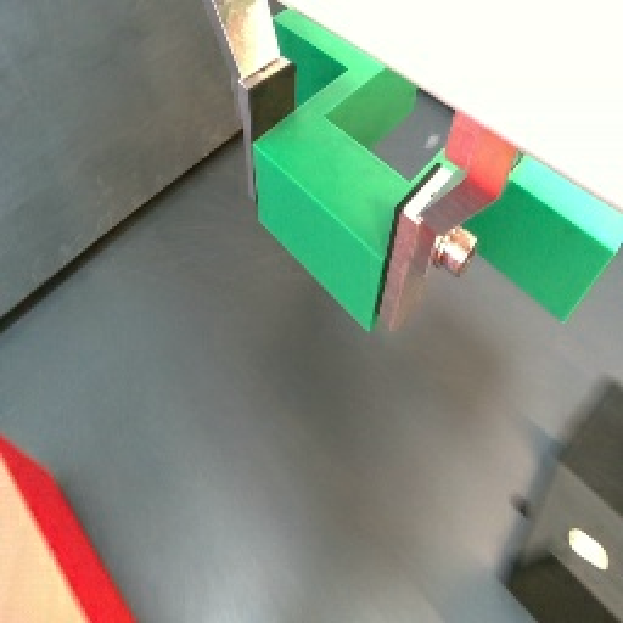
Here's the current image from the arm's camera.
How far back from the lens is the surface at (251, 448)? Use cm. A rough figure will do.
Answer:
20 cm.
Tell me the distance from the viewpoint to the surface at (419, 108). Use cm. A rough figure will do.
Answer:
34 cm.
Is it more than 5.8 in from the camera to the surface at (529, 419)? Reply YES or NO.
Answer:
YES.
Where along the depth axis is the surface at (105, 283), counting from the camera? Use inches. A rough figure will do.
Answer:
10 in.
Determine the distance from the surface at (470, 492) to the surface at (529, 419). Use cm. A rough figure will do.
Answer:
5 cm.
